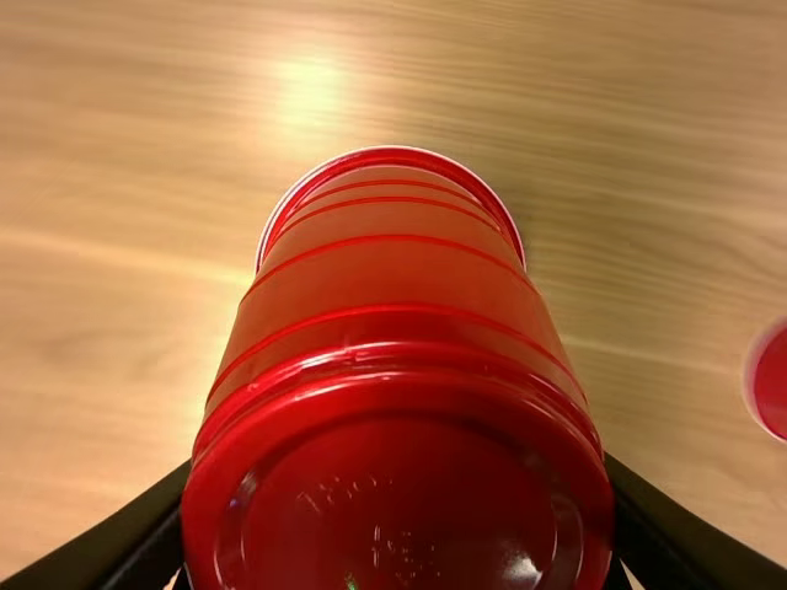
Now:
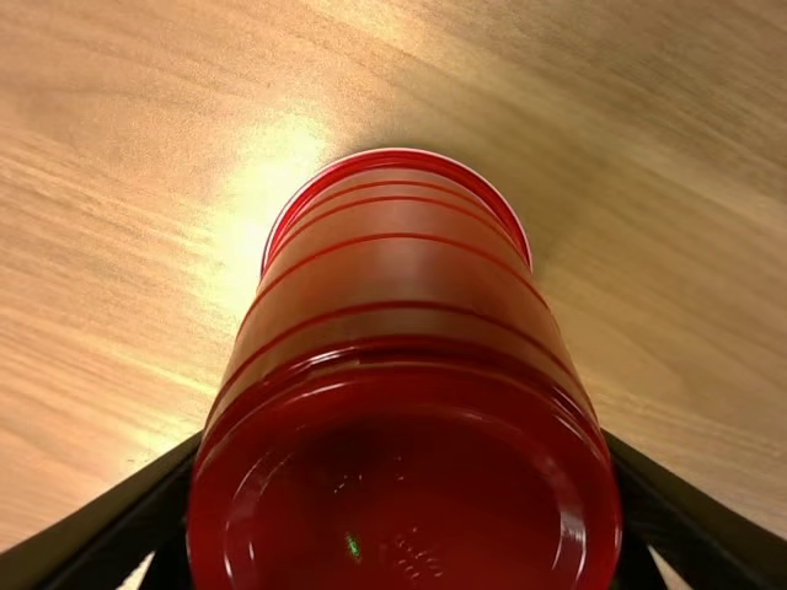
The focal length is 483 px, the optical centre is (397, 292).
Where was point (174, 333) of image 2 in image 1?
[134, 466]
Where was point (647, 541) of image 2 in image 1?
on the gripper
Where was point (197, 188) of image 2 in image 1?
[138, 375]
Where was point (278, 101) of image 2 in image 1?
[175, 321]
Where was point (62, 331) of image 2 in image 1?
[64, 482]
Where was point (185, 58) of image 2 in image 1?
[125, 312]
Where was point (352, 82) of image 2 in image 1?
[210, 304]
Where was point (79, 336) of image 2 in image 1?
[75, 482]
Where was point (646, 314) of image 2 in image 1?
hidden
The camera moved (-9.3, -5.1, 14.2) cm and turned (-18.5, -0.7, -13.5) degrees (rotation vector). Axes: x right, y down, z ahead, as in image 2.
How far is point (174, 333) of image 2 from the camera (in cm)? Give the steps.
Same point in image 1: (134, 466)
Lens distortion: small
Corrected for the turn = (134, 466) rotated by (18.5, 0.7, 13.5) degrees = (138, 243)
Parallax in y = 243 - 333 = -90 px
Pixels from centre = 243 - 292 = -49 px
Depth = (focal length · move down - pixels from centre · move ahead) / parallax = (483 · (-5.1) - (-49) · 14.2) / (-90) = (-2463.3 - (-695.8)) / (-90) = -1767.5 / (-90) = 19.6 cm
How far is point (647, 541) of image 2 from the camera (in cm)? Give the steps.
Same point in image 1: it moves with the camera, so can't triangulate
Depth by eye ≈ 6.0 cm
